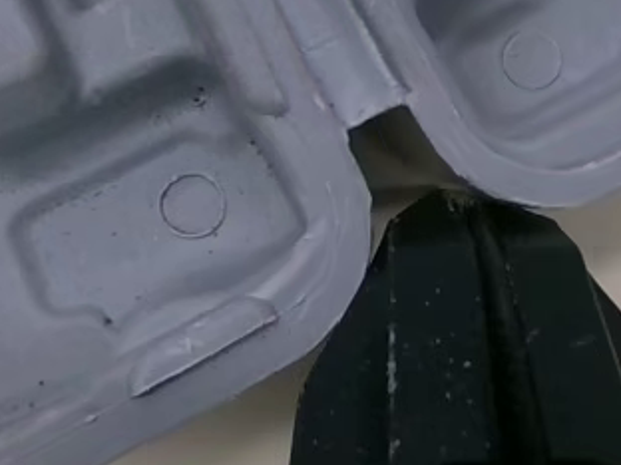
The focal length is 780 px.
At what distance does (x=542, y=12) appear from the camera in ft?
0.325

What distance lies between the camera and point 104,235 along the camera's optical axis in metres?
0.100

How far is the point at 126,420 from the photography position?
3.34 inches

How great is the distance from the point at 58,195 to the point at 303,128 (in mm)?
35

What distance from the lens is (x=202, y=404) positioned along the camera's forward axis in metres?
0.085

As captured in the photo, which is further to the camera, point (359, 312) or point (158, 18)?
point (158, 18)

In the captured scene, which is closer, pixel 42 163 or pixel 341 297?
pixel 341 297

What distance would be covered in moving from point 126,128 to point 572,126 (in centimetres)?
5.4

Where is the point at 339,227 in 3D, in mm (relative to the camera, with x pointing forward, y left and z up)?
(80, -3, 1)

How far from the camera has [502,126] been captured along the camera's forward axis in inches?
3.63

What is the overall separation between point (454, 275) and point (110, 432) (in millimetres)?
40

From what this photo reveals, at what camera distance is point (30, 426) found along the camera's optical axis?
8.7 cm

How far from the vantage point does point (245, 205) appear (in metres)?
0.094

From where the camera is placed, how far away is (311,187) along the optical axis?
8.2 centimetres

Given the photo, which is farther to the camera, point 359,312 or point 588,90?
point 588,90

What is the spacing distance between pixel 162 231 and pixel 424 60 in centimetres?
3.9

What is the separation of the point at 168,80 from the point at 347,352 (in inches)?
1.76

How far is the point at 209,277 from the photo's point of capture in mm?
95

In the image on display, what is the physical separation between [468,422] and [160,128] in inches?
2.24

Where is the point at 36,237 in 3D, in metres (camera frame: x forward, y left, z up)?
(0.100, 0.033, 0.000)

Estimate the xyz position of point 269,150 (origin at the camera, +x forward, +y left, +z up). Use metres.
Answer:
(0.088, 0.004, 0.009)
